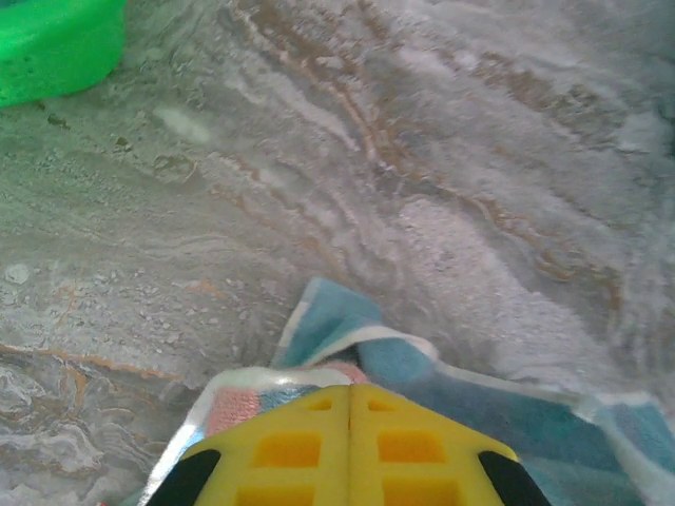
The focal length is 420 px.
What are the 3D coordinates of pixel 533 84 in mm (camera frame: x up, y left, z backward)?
(117, -132, -285)

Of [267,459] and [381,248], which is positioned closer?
[267,459]

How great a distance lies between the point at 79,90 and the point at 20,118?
0.034 metres

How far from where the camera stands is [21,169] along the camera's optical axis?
0.213 metres

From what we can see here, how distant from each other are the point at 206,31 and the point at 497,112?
0.626 feet

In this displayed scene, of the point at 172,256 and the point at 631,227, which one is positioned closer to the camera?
the point at 172,256

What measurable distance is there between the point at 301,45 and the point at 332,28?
2.4cm

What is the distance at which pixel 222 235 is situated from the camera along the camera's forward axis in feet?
0.755

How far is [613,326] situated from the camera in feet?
0.904

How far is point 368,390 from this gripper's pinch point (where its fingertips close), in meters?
0.010

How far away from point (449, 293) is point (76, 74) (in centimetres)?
22.7

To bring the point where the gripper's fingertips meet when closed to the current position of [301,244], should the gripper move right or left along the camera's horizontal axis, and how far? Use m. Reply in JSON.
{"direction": "left", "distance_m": 0.025}

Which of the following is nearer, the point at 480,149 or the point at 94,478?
the point at 94,478

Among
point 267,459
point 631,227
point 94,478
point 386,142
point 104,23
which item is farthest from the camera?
point 631,227

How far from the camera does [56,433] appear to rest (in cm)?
20.2

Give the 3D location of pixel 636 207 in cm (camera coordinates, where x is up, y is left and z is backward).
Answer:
(3.3, -20.9, -29.1)

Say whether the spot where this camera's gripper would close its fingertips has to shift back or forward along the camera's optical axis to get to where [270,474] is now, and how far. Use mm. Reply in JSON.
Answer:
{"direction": "back", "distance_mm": 34}

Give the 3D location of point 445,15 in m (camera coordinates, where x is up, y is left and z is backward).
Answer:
(0.161, -0.069, -0.277)

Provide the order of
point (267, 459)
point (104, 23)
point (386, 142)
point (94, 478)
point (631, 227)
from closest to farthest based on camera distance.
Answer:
point (267, 459) → point (104, 23) → point (94, 478) → point (386, 142) → point (631, 227)

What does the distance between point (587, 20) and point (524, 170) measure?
0.435 ft

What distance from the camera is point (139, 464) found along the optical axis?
20.8cm

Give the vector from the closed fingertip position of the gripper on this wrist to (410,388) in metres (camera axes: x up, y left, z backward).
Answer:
(-0.039, -0.036, -0.134)

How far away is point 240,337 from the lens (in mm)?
226

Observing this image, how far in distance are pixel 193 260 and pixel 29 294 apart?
0.081 metres

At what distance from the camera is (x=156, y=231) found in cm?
22.3

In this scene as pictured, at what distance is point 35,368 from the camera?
204mm

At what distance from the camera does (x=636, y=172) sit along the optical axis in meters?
0.294
